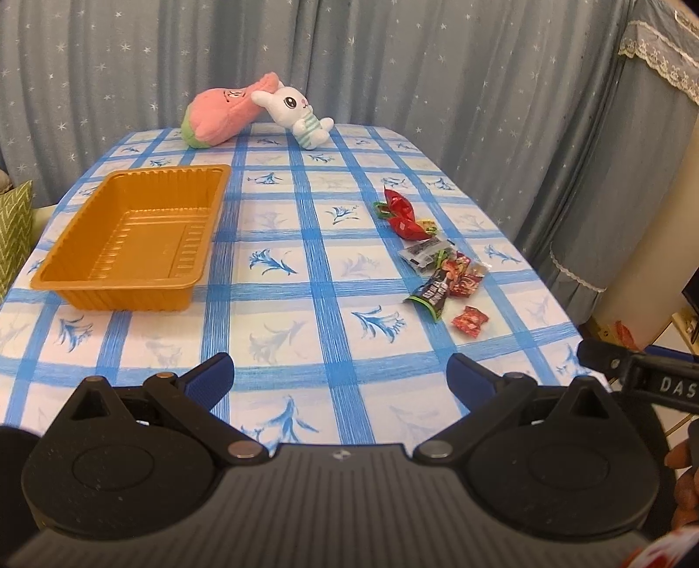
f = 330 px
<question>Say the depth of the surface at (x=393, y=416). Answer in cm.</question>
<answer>26.8 centimeters</answer>
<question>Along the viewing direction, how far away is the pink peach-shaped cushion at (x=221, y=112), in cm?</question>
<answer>58.9 centimeters</answer>
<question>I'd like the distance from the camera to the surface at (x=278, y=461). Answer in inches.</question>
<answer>2.2 inches</answer>
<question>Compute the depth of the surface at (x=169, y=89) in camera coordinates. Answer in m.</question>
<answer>0.726 meters</answer>
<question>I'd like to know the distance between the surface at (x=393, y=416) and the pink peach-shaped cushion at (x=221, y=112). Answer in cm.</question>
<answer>64.0 centimeters</answer>
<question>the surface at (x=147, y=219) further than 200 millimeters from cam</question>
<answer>yep</answer>
